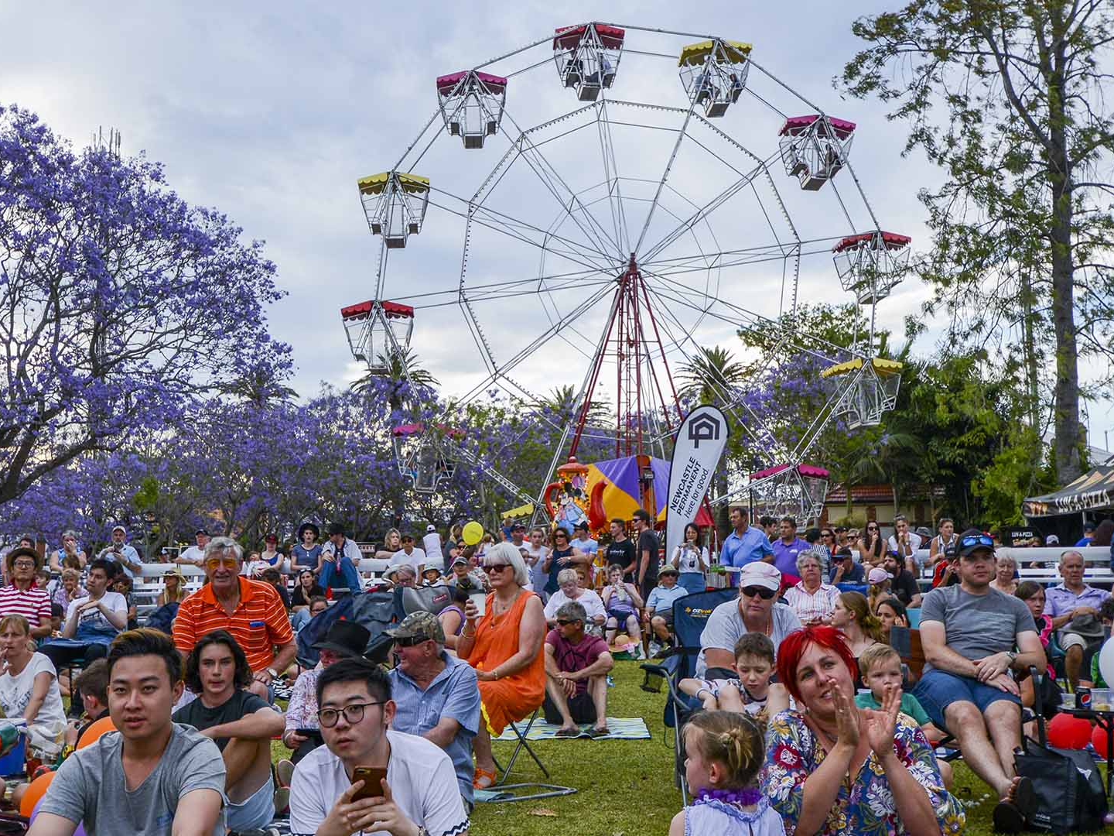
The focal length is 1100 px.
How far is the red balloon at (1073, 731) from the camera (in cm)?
593.0
